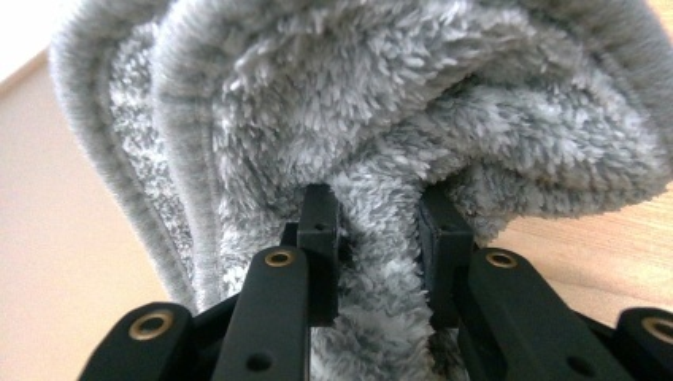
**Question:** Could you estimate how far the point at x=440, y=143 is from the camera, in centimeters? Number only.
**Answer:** 8.4

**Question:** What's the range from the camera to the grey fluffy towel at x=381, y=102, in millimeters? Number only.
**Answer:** 77

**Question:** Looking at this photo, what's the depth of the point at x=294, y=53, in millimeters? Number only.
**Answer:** 74

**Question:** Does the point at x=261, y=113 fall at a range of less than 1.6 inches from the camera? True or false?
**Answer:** false

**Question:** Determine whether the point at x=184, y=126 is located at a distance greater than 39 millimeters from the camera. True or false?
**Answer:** true

